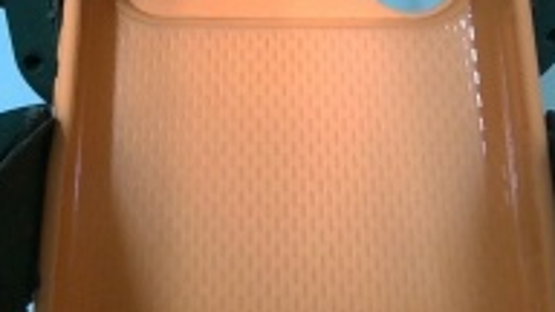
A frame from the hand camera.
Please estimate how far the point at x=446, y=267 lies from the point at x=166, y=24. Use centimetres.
5.8 centimetres

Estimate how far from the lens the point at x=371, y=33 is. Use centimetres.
10.2 centimetres

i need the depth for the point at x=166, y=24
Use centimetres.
10.0 centimetres

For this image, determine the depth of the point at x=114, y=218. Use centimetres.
9.7 centimetres

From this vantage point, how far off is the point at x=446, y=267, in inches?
3.9 inches

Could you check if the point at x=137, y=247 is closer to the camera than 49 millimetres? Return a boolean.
false

